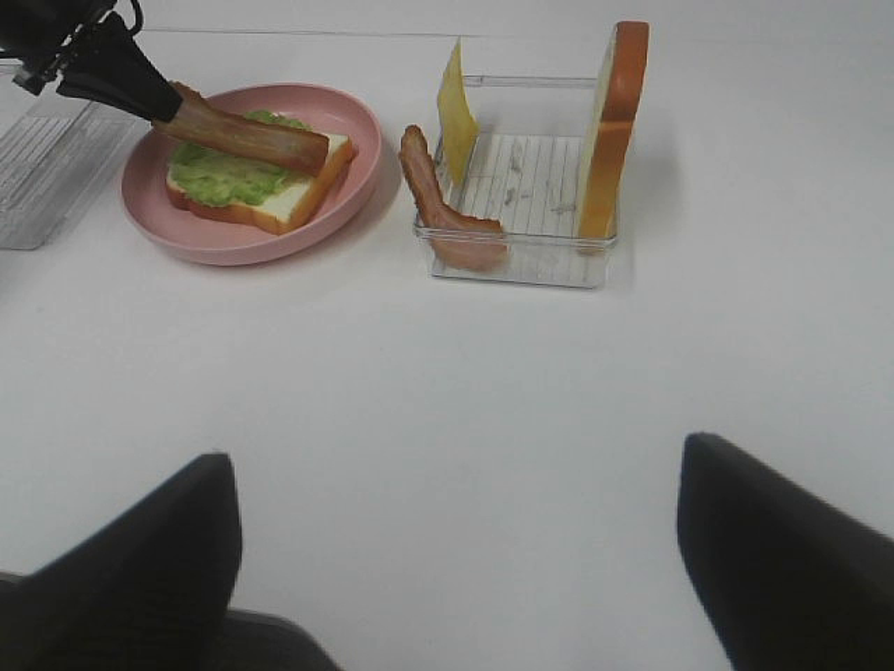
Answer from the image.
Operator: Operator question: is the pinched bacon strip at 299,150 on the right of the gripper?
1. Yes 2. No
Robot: 2
